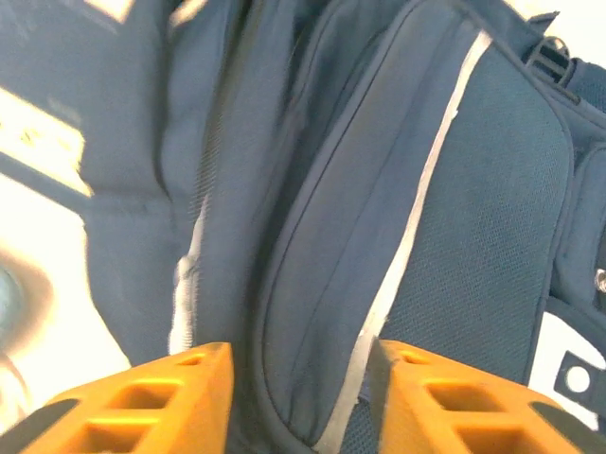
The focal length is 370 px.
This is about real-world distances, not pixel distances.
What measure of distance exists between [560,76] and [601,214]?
0.103 m

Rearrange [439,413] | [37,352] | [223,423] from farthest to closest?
[37,352]
[223,423]
[439,413]

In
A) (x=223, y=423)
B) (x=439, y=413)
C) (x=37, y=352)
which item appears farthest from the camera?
(x=37, y=352)

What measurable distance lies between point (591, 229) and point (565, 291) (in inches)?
1.82

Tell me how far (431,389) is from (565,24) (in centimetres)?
45.4

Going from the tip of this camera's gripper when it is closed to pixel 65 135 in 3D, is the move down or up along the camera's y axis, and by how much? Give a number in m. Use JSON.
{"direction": "up", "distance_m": 0.087}

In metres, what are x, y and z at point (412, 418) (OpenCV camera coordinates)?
(0.019, 0.033, 0.063)

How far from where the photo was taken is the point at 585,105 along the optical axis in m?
0.260

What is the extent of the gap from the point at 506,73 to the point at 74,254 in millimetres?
283

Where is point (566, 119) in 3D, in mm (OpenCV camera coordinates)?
(183, -72, 254)

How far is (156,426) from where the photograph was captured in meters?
0.057

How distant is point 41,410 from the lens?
0.061 m

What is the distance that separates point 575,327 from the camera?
22.4 cm

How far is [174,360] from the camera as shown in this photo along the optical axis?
80 millimetres

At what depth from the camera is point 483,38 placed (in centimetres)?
21.5

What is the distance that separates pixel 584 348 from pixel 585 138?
5.53 inches

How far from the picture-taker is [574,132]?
0.832 ft

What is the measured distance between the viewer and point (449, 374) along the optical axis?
7.3 centimetres

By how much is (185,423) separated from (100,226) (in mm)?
179

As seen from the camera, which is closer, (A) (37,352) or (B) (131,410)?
(B) (131,410)

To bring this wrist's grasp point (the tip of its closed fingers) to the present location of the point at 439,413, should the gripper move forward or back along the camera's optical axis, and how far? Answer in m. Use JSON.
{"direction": "back", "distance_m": 0.033}

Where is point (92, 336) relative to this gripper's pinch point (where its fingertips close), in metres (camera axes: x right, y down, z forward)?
(-0.120, 0.030, 0.118)

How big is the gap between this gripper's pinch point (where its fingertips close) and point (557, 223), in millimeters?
199

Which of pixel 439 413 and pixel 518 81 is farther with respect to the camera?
pixel 518 81

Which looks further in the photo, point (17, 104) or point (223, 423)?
point (17, 104)

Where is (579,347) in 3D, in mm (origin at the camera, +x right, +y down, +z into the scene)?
(168, 74, 222)

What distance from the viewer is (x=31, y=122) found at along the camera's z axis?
0.710 ft
